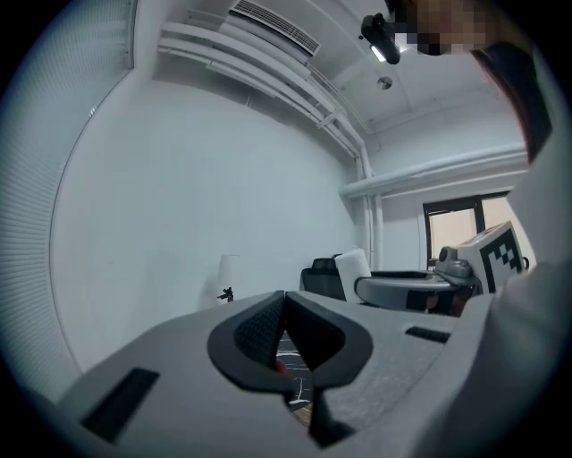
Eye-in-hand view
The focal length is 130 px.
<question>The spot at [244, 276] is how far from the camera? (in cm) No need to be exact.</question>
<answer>Estimated at 110 cm.</answer>
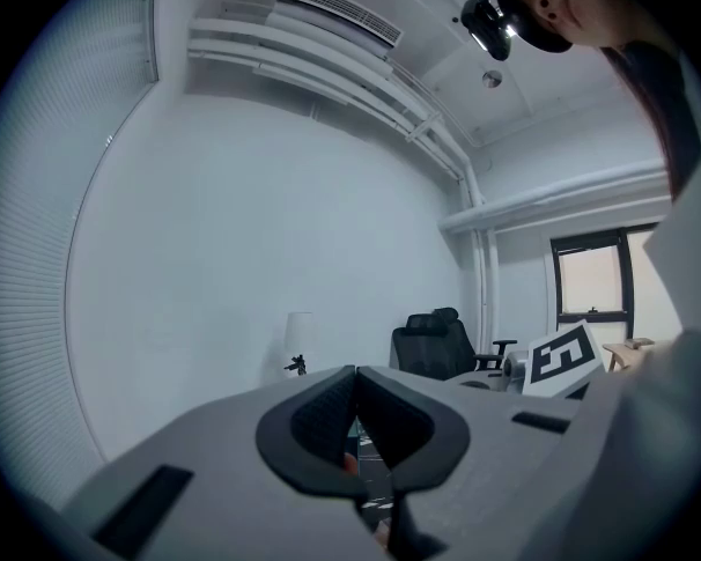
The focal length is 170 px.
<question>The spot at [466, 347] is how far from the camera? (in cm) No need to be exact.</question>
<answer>Estimated at 154 cm.</answer>
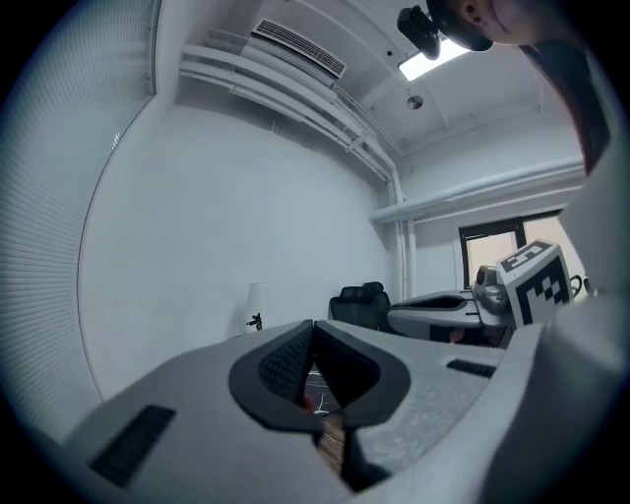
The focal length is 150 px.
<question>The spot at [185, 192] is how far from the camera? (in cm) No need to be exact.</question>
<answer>Estimated at 87 cm.</answer>
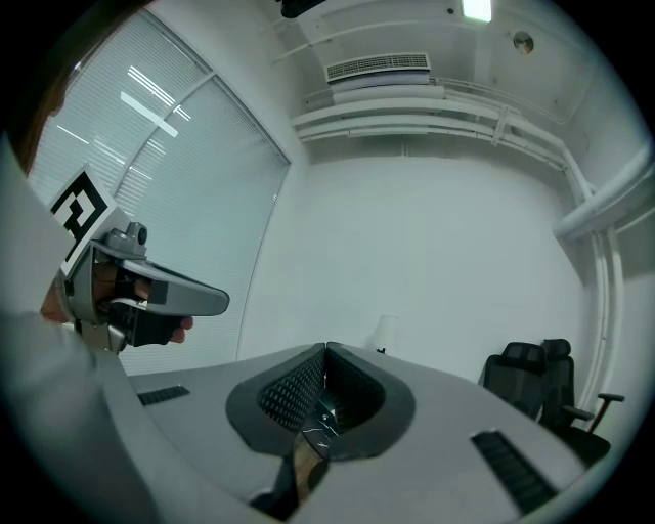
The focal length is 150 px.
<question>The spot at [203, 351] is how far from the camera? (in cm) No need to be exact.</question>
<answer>Estimated at 78 cm.</answer>
